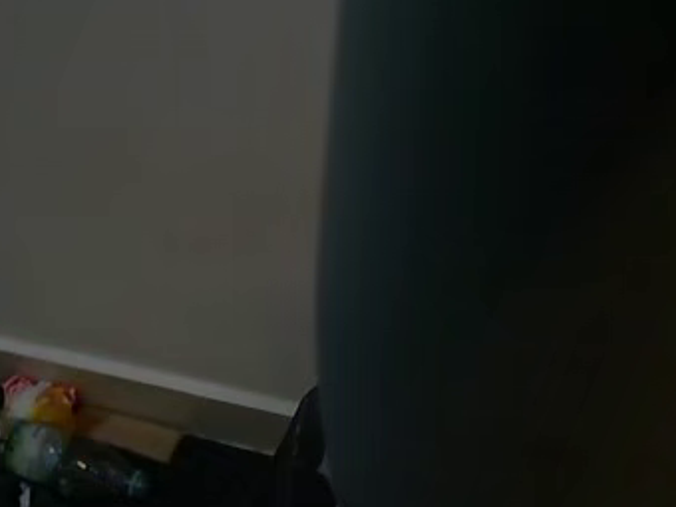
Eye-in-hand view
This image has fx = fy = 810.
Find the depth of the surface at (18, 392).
~35.1in.
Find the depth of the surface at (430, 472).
~2.4in.
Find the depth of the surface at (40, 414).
~34.1in.
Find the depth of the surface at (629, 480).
~2.3in.
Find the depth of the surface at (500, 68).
~2.0in.
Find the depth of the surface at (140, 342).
~32.0in.
